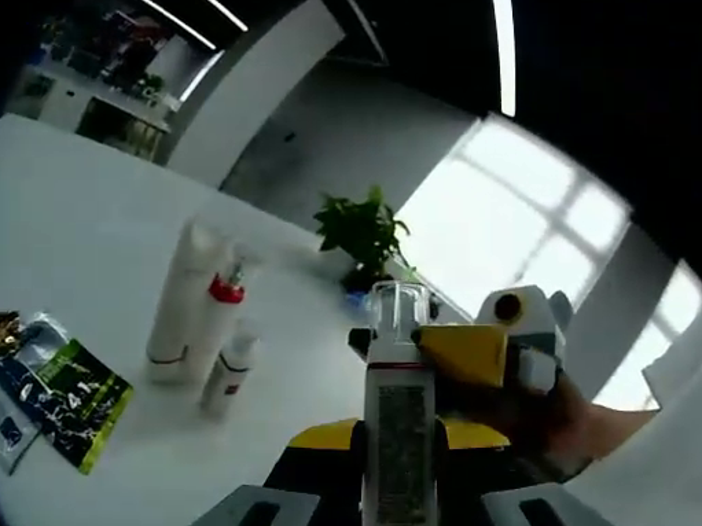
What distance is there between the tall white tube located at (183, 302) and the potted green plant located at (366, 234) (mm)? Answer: 834 mm
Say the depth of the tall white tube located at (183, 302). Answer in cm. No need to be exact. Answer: 23 cm
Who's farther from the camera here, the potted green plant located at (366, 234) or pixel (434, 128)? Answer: Pixel (434, 128)
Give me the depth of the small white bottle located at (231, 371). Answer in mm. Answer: 244 mm
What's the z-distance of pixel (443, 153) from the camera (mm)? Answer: 2394 mm
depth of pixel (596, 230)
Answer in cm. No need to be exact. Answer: 172 cm
